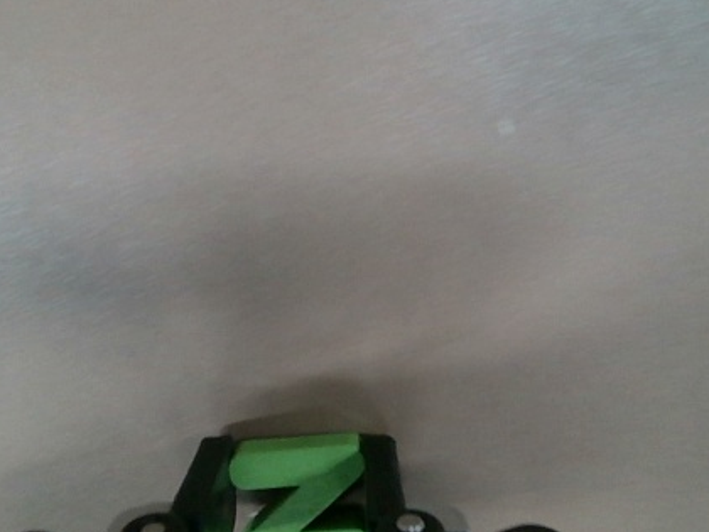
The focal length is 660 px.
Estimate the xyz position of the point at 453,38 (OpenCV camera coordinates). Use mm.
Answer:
(21, -50, 140)

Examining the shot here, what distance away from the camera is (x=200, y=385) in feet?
0.525

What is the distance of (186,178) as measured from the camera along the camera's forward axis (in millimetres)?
150

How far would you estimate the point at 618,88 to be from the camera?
0.140m

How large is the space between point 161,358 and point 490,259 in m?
0.082

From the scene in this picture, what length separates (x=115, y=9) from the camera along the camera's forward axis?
143 millimetres

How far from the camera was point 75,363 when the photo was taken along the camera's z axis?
0.528ft

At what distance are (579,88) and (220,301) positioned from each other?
0.095m

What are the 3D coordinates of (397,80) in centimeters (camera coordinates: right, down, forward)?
(0.9, -4.1, 14.3)

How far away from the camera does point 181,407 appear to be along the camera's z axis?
0.530 ft

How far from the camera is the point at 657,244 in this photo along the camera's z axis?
0.146 m

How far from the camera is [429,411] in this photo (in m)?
0.157

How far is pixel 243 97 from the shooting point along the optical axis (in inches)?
5.73

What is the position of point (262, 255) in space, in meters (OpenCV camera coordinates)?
(-0.022, -0.002, 0.153)

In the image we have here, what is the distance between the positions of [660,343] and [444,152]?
6.6 cm

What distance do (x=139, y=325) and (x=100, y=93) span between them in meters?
0.055

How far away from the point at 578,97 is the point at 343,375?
0.083 metres
